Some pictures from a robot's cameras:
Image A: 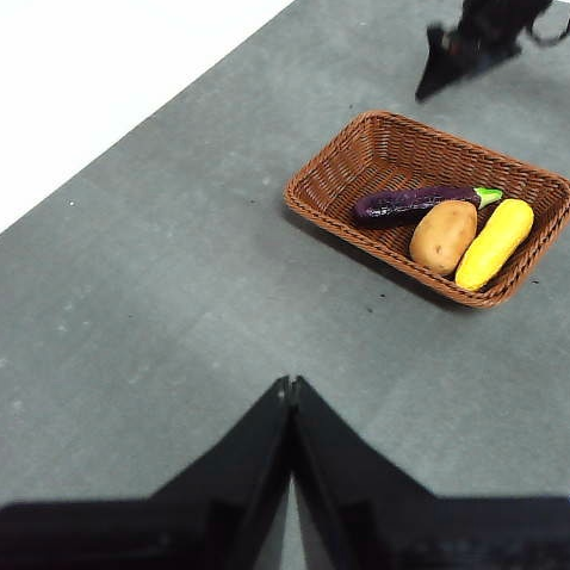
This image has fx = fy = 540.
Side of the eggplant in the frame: right.
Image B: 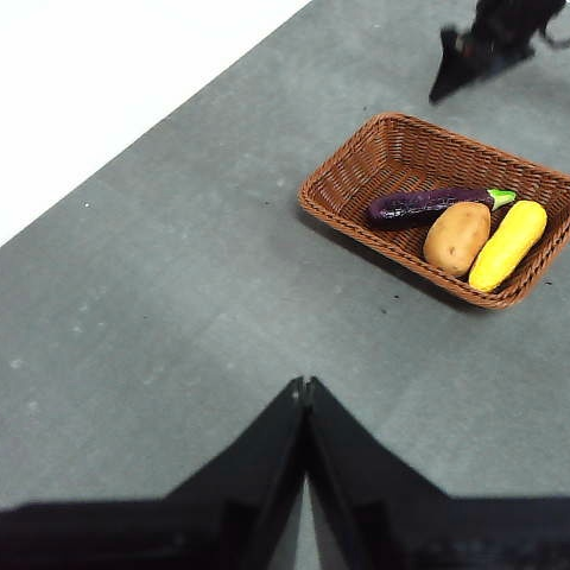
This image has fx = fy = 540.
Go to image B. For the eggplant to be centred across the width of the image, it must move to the left.
